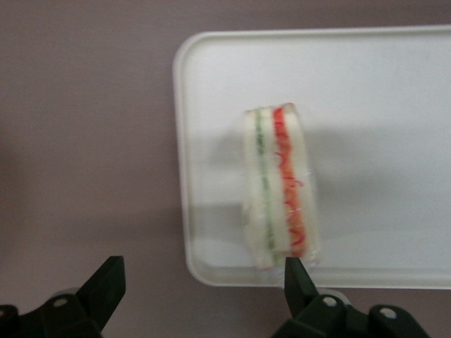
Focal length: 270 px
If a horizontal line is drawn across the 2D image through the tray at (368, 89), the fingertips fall below it.
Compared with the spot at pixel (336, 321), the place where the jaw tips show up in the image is higher.
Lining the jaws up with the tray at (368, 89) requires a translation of 14.6 centimetres to the right and 11.3 centimetres up.
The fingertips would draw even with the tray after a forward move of 11.1 centimetres.
